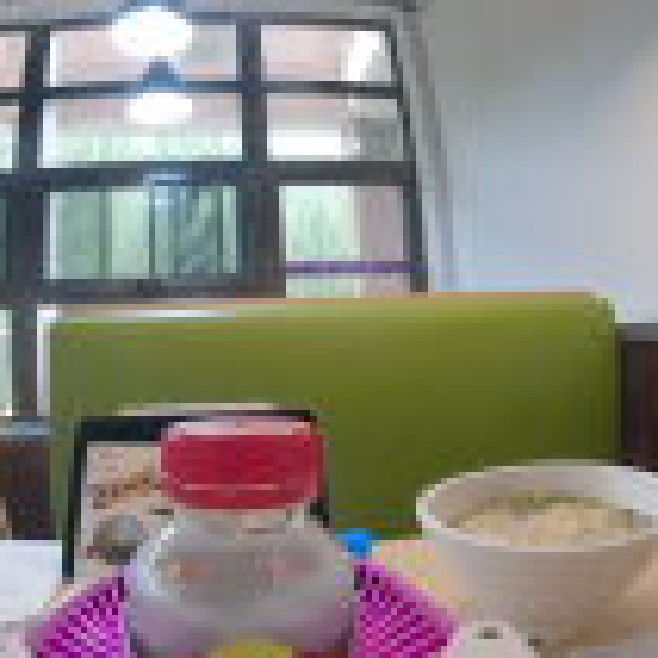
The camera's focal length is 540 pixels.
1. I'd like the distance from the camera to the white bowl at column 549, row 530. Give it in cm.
35.0 centimeters
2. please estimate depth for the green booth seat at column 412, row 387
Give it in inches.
43.2 inches
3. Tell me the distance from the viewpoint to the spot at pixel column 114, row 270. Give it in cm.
275.2 centimeters
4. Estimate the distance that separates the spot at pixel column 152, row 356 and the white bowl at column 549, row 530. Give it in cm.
85.8 centimeters
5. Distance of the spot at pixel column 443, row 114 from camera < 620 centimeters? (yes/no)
yes
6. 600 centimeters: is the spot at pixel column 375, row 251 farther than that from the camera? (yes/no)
no
